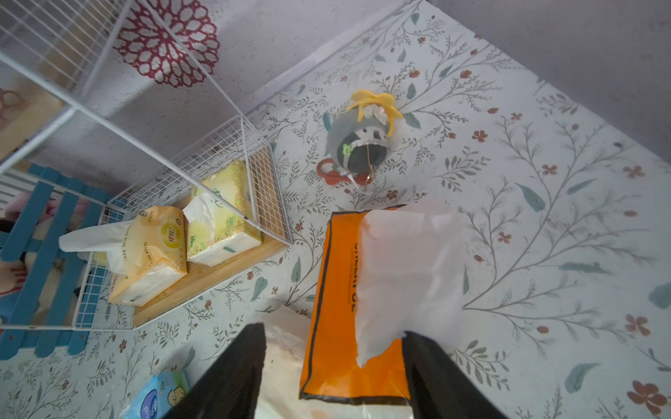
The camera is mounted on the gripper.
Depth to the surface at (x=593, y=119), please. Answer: 258 mm
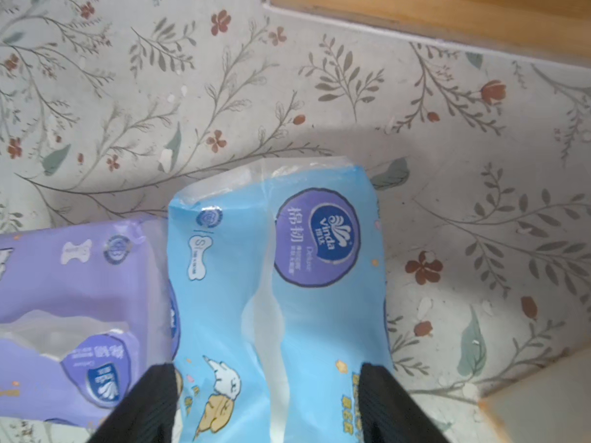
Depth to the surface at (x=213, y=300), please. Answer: 159 mm
